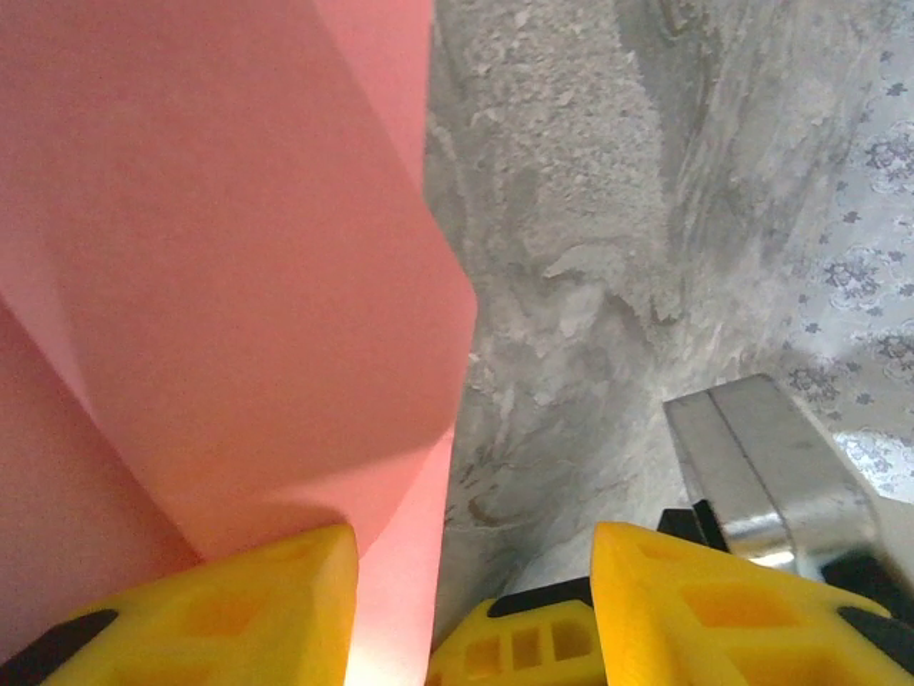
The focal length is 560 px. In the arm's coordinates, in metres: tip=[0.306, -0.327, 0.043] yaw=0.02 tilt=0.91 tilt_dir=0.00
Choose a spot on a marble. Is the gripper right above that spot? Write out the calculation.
Marble: pixel (636, 156)
Spot straight below the gripper: (388, 504)
Gap right in the image ≈ 0.103 m
Gap up in the image ≈ 0.049 m
Image right, in the arm's axes = (cos(yaw), sin(yaw)) = (cos(0.02), sin(0.02)) = (1.000, 0.020)
Image up, in the arm's axes = (-sin(yaw), cos(yaw)) = (-0.020, 1.000)
Move = gap right × image right + gap up × image up = 0.103 × (1.000, 0.020) + 0.049 × (-0.020, 1.000) = (0.102, 0.051) m
Target = tip + move = (0.306, -0.327) + (0.102, 0.051) = (0.408, -0.276) m
Distance to move = √(0.102² + 0.051²) = 0.114 m
Lined up (within 0.02 m)? 0.114 ≥ 0.02, so no
